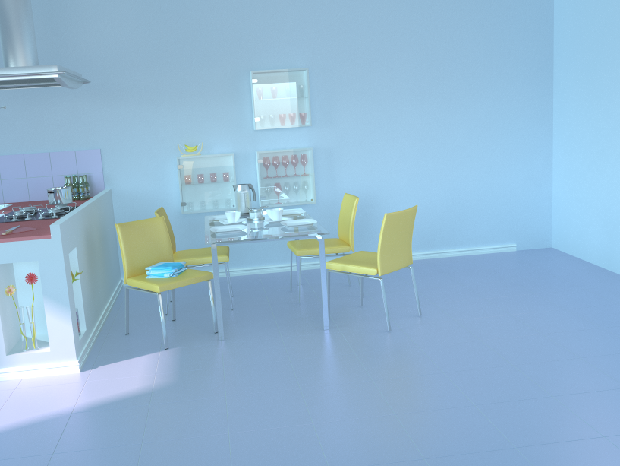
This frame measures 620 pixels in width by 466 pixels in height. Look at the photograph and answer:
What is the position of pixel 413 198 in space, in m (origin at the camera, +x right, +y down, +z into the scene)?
(0.87, -0.29, 5.75)

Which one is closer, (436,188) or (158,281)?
(158,281)

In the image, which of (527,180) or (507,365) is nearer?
(507,365)

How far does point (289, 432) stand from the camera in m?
2.75

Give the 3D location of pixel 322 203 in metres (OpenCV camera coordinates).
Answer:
(0.10, -0.25, 5.63)

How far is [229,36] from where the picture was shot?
17.4 feet

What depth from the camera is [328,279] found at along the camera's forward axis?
4.16m

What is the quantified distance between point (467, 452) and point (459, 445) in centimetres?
6

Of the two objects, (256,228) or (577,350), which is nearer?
(577,350)

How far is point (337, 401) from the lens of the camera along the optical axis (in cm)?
302

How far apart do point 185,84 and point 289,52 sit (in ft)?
2.84

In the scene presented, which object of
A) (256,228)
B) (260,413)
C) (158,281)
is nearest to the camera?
(260,413)

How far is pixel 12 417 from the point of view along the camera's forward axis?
3021mm

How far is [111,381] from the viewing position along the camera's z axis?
339cm

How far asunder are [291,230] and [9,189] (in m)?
2.53

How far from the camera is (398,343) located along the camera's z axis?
3745 mm

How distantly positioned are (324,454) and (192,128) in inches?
135

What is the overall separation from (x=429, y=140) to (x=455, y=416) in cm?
328

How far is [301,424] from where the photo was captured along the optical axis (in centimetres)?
281

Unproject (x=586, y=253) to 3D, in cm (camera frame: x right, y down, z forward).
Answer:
(219, 16, 542)

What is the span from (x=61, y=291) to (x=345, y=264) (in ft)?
5.33

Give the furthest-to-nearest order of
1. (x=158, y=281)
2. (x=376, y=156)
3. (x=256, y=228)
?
(x=376, y=156) > (x=256, y=228) > (x=158, y=281)

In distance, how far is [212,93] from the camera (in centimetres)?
536
